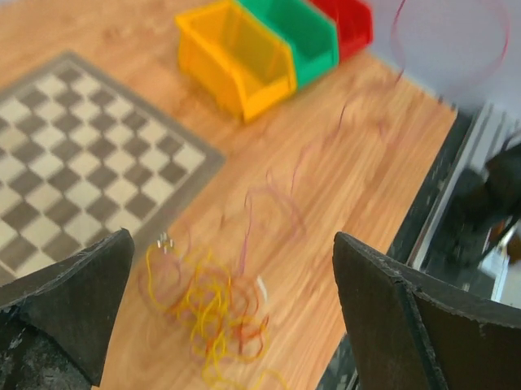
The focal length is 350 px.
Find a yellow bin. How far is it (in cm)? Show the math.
Location: (226, 40)
Edge pixels: (204, 86), (263, 25)
Span in the image = √((263 - 204)² + (86 - 25)²) = 85 px
Real span ≈ 13.4 cm
Distance = focal length · real span / span in the image = 350 · 13.4 / 85 = 55.2 cm
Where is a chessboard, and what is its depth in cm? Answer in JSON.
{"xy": [63, 164], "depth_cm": 42.2}
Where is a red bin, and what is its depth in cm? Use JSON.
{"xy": [358, 28], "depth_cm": 67.9}
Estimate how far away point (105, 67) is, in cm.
54.1
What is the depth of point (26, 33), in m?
0.539
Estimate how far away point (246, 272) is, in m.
0.436
